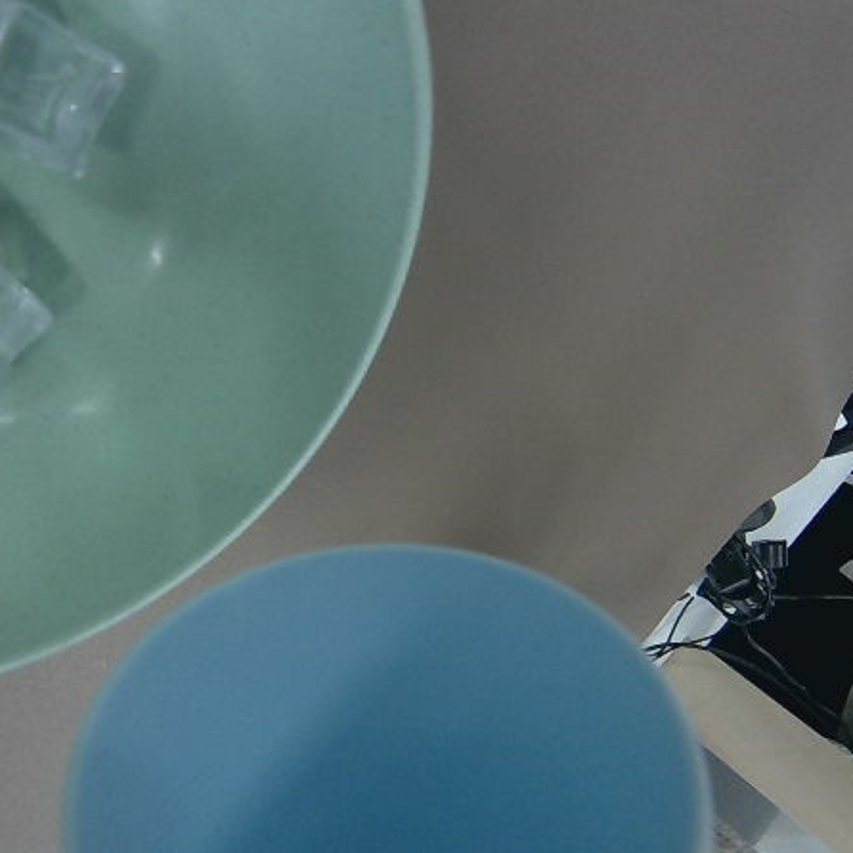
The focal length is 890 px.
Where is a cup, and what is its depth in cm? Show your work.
Position in the image: (394, 731)
Opposite edges: (94, 714), (681, 714)
Size in the image = 681 - 94 = 587 px
True size ~ 9.4 cm
Depth = focal length * true size / size in the image = 890 * 9.4 / 587 = 14.3 cm
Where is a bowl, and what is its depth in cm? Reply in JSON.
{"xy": [240, 310], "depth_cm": 17.3}
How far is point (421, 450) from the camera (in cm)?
29.8
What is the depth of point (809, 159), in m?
0.36
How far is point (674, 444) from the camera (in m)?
0.44
